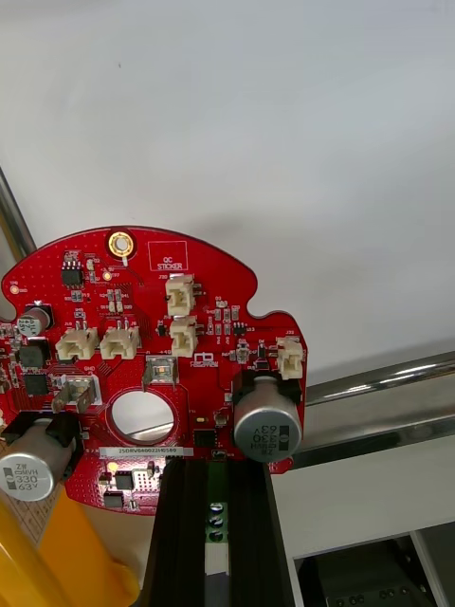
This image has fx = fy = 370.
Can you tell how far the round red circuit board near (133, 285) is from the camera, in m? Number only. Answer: 0.095
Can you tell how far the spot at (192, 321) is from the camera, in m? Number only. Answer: 0.097
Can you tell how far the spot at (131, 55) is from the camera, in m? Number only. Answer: 0.141
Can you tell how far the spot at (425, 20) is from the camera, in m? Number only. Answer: 0.143
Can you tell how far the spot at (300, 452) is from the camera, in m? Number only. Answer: 0.180
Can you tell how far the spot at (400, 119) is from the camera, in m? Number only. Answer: 0.155
